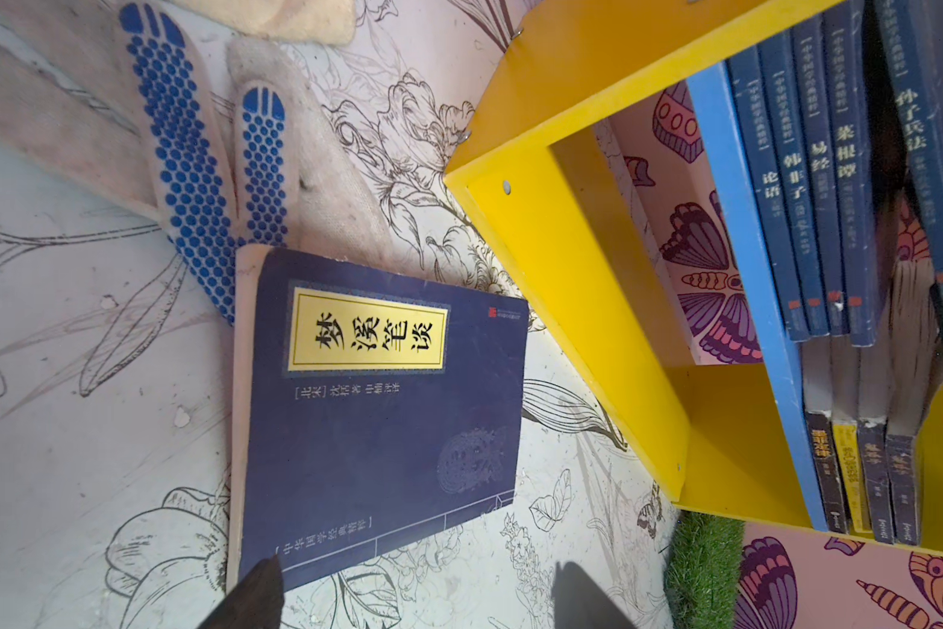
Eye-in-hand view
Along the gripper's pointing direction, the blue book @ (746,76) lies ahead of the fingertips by 13 cm.
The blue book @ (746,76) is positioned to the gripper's right.
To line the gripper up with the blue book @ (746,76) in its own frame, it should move 14 cm right and 11 cm up.
